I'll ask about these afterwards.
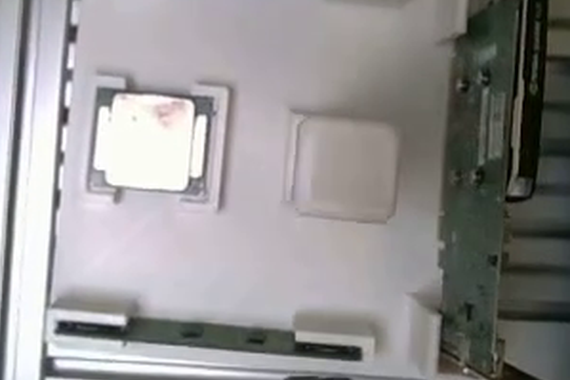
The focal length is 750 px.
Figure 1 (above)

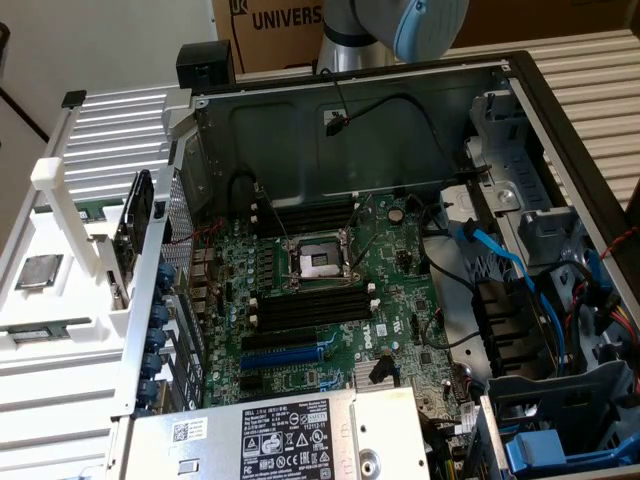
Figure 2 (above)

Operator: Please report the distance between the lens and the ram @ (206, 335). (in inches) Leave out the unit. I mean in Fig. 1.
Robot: 13.3
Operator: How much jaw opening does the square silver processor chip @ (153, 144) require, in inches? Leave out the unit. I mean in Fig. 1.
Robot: 2.1
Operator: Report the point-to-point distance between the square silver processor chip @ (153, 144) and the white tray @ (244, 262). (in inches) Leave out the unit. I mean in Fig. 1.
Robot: 2.8
